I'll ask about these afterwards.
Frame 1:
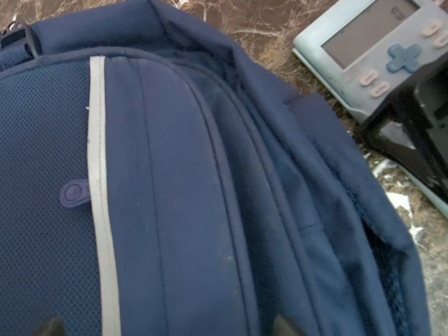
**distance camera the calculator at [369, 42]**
21.7 cm.

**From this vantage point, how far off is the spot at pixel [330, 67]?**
21.4 cm.

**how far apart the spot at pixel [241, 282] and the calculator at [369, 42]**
19.3 cm.

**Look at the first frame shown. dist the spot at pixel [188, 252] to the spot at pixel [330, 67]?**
17.3 cm.

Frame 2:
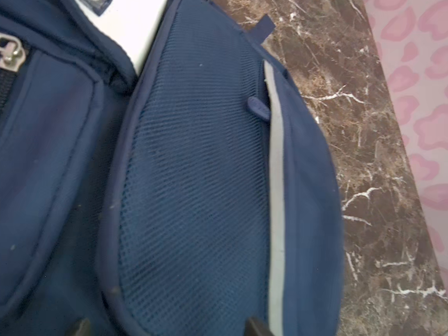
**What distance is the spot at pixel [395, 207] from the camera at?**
55.5 cm.

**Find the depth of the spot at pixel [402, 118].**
71.4 cm.

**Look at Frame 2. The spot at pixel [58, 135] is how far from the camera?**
9.4 cm.

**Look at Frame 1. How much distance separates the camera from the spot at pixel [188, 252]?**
10.2 cm.

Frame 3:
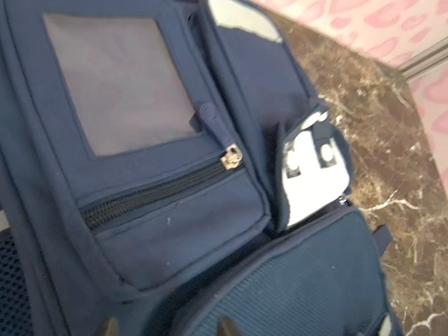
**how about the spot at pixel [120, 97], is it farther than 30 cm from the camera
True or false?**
False.

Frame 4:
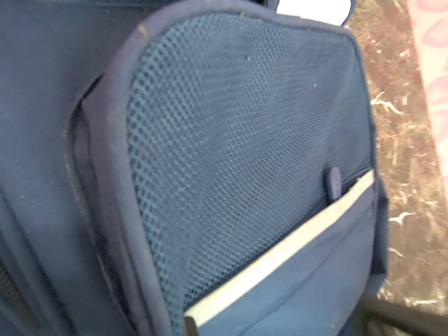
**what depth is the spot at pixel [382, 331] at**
18.3 cm.

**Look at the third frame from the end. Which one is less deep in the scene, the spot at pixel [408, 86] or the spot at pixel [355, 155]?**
The spot at pixel [355, 155].

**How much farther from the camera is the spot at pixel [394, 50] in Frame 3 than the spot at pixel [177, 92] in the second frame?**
54.4 cm.

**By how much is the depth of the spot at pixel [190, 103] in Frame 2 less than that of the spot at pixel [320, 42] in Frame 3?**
37.6 cm.

